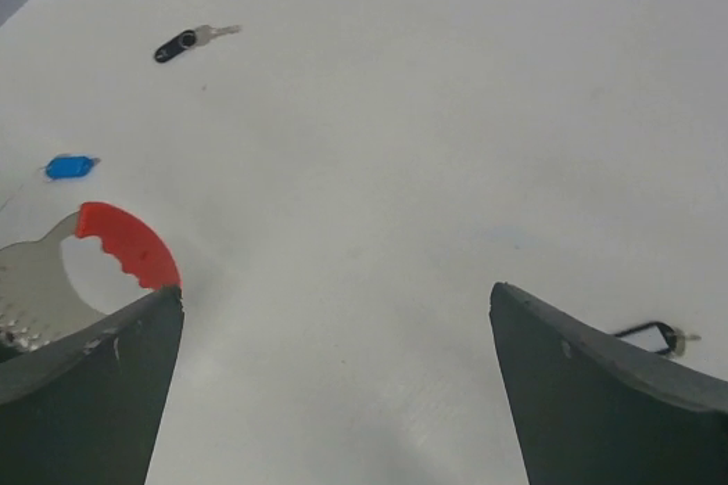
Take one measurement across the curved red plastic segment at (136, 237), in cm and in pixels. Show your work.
Real span ≈ 2.6 cm
Edge pixels: (119, 260), (146, 225)
Apparent span = √((146 − 119)² + (260 − 225)²) = 44 px
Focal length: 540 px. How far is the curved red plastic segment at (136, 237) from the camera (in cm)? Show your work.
Distance = focal length × real span / apparent span = 540 × 2.6 / 44 = 31.9 cm
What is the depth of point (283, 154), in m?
0.46
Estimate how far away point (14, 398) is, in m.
0.07
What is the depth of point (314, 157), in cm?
45.3
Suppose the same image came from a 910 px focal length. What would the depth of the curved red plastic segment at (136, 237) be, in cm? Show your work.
Distance = focal length × real span / apparent span = 910 × 2.6 / 44 = 53.8 cm
